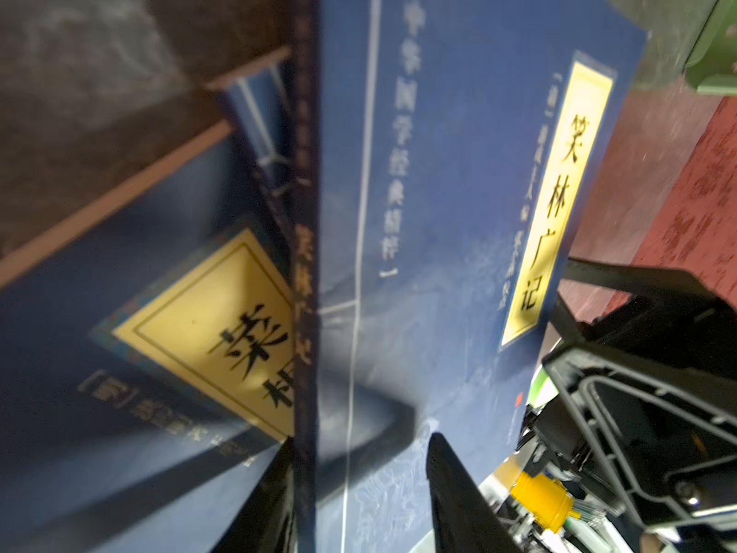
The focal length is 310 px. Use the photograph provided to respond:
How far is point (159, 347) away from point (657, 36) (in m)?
0.29

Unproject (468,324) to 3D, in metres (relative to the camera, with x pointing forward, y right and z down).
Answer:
(0.101, 0.032, 0.015)

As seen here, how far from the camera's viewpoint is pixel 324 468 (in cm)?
7.6

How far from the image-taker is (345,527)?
0.300ft

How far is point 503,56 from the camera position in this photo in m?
0.07

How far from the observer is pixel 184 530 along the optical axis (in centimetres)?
8.9

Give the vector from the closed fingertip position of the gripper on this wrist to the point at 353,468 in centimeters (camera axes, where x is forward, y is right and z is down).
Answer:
(-1.1, -0.3, -0.1)

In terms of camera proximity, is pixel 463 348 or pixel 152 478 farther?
pixel 463 348

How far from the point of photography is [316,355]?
0.210ft

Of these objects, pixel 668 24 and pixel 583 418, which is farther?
pixel 668 24

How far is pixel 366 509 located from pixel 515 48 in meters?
0.12

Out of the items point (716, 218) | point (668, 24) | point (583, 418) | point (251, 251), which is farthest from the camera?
point (716, 218)

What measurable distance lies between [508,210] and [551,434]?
1.377ft

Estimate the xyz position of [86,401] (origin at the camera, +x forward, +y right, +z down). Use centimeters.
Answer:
(5.9, -5.4, 2.2)

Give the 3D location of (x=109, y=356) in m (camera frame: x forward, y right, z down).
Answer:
(0.058, -0.049, 0.014)

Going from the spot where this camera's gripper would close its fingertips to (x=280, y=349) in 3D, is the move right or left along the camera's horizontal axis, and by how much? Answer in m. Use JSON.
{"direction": "left", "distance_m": 0.023}

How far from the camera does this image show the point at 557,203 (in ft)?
0.37

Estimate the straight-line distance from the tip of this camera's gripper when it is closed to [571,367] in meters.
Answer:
0.08

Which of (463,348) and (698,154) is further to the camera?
(698,154)

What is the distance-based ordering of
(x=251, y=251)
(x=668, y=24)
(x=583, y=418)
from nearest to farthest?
(x=251, y=251)
(x=583, y=418)
(x=668, y=24)

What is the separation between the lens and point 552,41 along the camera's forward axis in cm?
7.4

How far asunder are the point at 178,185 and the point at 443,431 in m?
0.11

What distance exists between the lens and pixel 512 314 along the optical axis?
0.396ft

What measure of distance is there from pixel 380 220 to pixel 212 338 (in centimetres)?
4.5

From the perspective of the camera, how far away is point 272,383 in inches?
3.46

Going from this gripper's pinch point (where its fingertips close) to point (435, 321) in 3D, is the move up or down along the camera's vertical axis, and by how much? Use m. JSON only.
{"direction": "up", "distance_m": 0.038}

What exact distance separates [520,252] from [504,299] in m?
0.02
